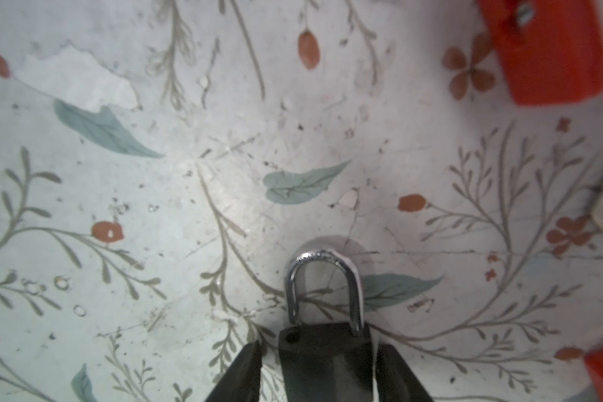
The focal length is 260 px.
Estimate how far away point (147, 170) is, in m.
0.079
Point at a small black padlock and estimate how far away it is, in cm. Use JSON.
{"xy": [326, 354], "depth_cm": 8.2}
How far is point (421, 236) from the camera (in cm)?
8.2
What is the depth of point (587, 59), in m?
0.048
